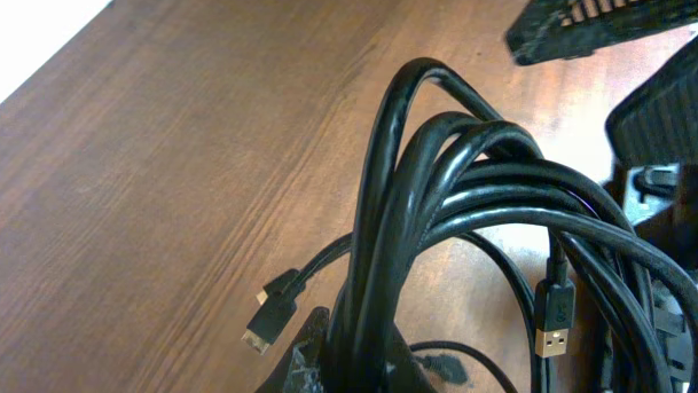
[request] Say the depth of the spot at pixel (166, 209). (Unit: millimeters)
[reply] Approximately 412mm.
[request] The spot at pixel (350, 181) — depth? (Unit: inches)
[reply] 16.3in.
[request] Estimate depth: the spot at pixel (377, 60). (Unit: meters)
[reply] The spot at pixel (377, 60) sits about 0.495m away.
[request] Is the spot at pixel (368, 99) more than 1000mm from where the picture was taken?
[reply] No.
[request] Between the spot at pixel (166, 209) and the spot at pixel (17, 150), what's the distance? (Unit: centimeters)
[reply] Straight line: 22.3cm.
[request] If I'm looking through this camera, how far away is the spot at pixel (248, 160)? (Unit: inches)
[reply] 17.1in from the camera.
